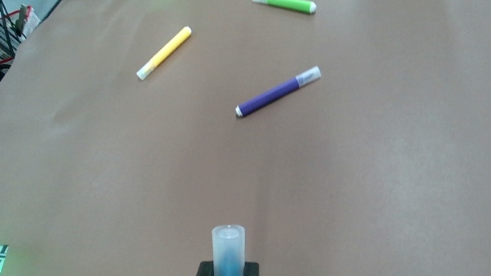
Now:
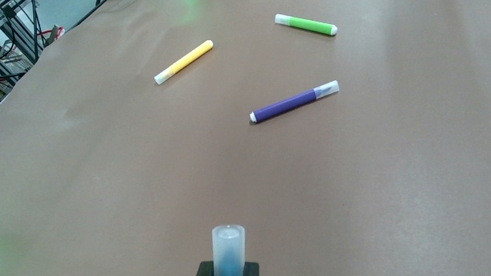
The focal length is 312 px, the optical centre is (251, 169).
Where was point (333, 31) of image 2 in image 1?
[312, 9]
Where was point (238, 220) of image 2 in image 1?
[233, 217]
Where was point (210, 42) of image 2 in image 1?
[188, 29]
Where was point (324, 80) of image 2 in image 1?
[305, 65]
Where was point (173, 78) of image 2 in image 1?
[155, 72]
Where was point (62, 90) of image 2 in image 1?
[45, 92]
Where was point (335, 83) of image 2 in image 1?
[316, 68]
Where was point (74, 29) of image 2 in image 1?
[45, 21]
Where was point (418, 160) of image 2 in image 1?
[399, 146]
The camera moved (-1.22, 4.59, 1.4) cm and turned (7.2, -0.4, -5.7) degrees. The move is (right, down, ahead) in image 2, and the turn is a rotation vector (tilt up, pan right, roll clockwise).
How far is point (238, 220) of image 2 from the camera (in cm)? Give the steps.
Match in image 1: (233, 217)
Lens distortion: small
With the camera's turn undone = (233, 217) rotated by (-7.2, 0.4, 5.7) degrees = (228, 256)
Parallax in y = 256 - 220 = 36 px
Pixels from centre = 256 - 169 = 87 px
Depth = (focal length * move down - pixels from centre * move ahead) / parallax = (312 * 4.59 - 87 * 1.4) / 36 = (1432.08 - 121.8) / 36 = 1310.28 / 36 = 36.4 cm
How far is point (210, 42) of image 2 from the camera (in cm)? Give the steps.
Match in image 1: (188, 29)
Lens distortion: small
With the camera's turn undone = (188, 29) rotated by (-7.2, 0.4, 5.7) degrees = (205, 69)
Parallax in y = 69 - 42 = 27 px
Pixels from centre = 69 - 169 = -100 px
Depth = (focal length * move down - pixels from centre * move ahead) / parallax = (312 * 4.59 - (-100) * 1.4) / 27 = (1432.08 - (-140)) / 27 = 1572.08 / 27 = 58.2 cm
